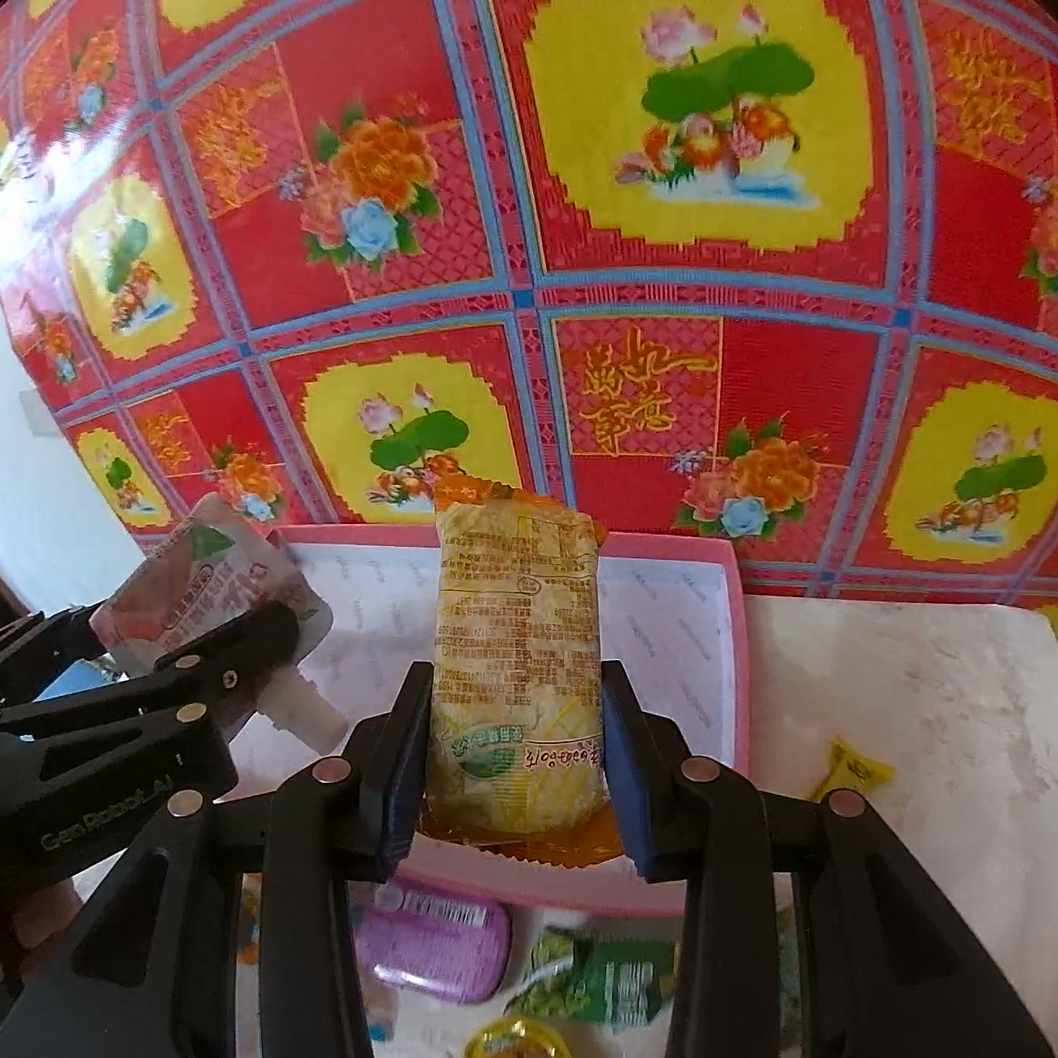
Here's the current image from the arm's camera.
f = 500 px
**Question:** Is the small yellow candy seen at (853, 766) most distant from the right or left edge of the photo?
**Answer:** Left

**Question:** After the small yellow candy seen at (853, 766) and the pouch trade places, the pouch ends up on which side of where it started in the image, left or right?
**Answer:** Right

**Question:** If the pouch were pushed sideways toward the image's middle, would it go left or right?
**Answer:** Right

